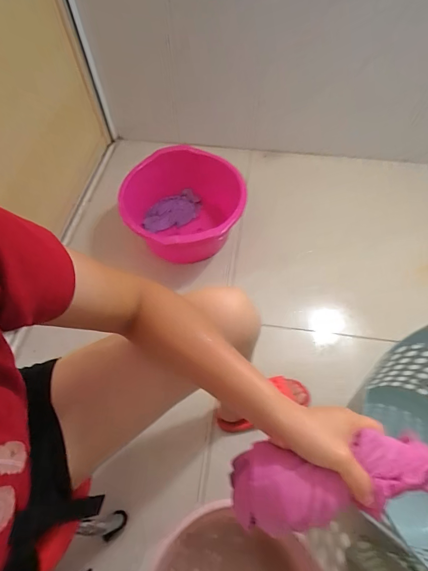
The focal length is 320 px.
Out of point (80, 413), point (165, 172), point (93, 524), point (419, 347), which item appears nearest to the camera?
point (80, 413)

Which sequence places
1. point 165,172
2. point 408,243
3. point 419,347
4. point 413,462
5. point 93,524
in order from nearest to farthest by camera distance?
point 413,462 → point 93,524 → point 419,347 → point 165,172 → point 408,243

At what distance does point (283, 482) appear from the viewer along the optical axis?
0.33 metres

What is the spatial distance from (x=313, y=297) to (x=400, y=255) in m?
0.36

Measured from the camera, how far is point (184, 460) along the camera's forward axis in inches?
32.68

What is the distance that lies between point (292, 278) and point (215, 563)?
927 millimetres

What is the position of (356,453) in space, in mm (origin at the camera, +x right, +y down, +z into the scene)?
(150, 177, 338)

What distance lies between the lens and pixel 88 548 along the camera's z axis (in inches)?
29.76

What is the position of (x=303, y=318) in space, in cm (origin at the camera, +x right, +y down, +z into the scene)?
(35.5, 12.9, 126.8)

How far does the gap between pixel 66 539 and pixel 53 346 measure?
387mm

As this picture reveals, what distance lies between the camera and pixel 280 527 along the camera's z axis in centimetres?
34.3

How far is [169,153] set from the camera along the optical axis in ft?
3.51

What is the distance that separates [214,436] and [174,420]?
114 mm

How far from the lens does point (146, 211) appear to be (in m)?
1.20

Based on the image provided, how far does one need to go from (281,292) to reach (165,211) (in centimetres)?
55.6

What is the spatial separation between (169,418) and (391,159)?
4.457 ft

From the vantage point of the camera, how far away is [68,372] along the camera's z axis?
18.09 inches

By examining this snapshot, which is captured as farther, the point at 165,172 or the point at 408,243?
the point at 408,243

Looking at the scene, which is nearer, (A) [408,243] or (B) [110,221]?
(A) [408,243]

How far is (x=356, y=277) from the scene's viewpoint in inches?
48.04

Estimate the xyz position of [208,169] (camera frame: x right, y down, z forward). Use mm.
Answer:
(-20, -403, 1117)

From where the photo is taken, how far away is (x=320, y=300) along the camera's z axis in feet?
4.10
